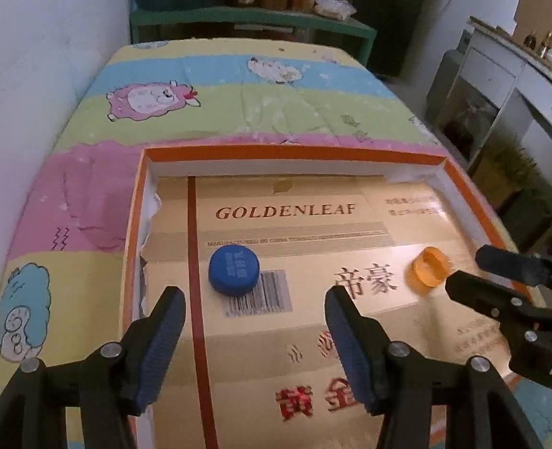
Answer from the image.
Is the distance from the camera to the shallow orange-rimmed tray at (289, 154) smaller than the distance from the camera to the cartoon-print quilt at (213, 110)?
yes
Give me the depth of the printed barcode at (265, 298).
17.1 centimetres
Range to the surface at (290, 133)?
30.0 centimetres
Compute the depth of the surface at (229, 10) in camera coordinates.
68.9 centimetres
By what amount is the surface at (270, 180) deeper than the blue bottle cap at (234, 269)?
8.0 centimetres
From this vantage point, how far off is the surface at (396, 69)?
193.7 centimetres
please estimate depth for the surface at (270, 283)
17.7 centimetres
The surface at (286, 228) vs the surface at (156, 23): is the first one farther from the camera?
no
